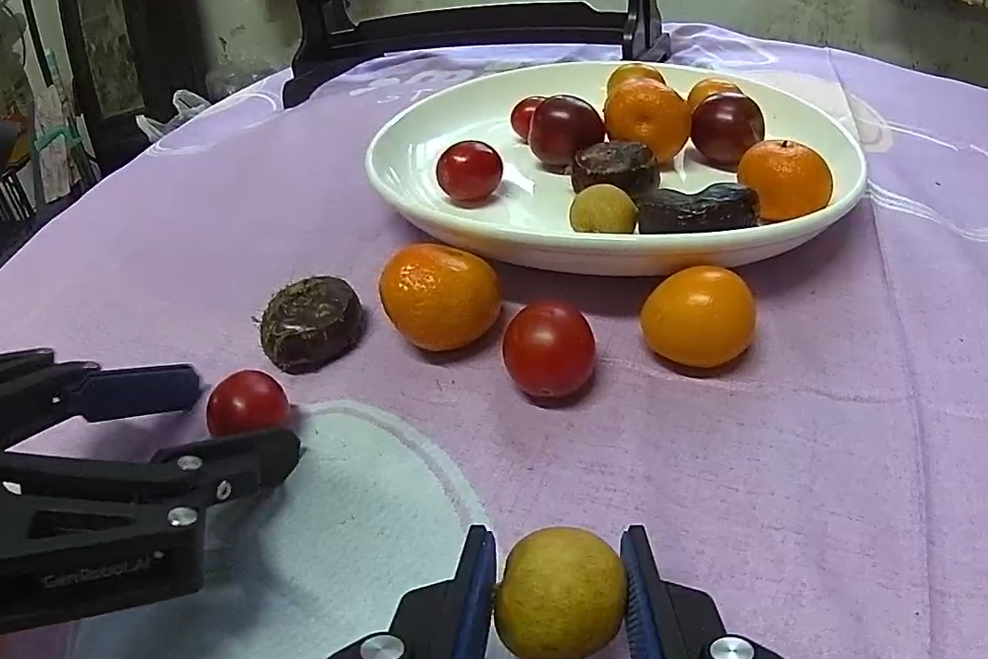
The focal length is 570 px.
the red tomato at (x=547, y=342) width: 0.029 meters
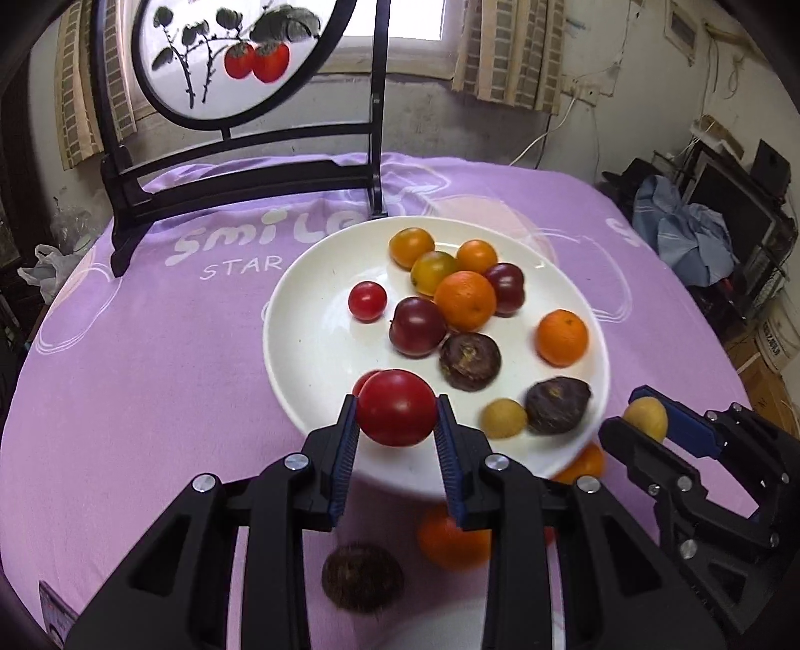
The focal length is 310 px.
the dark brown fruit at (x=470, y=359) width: 0.041 meters
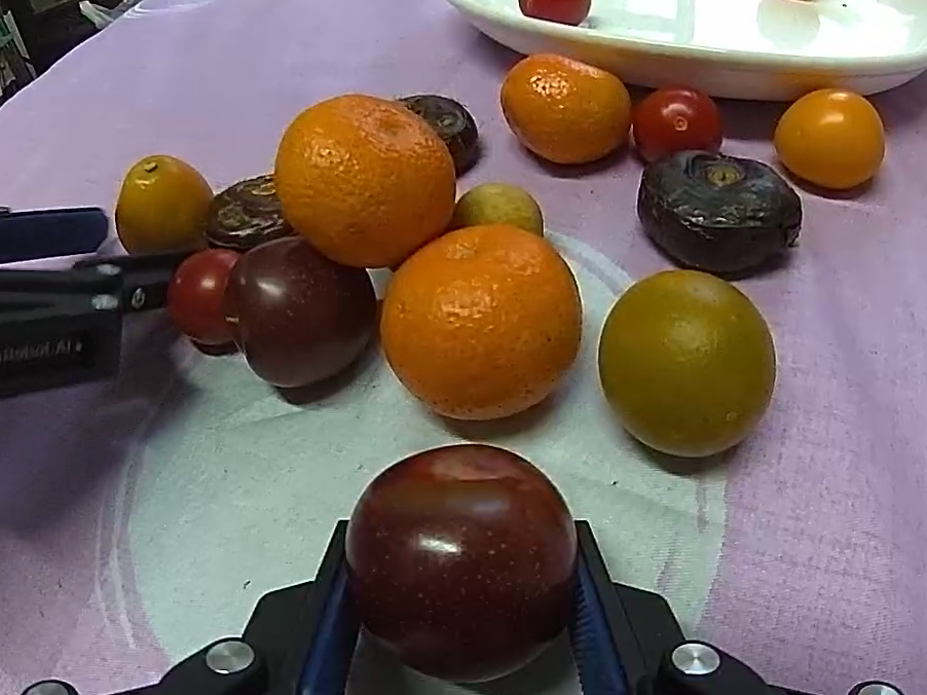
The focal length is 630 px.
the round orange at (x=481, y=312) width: 0.044 meters
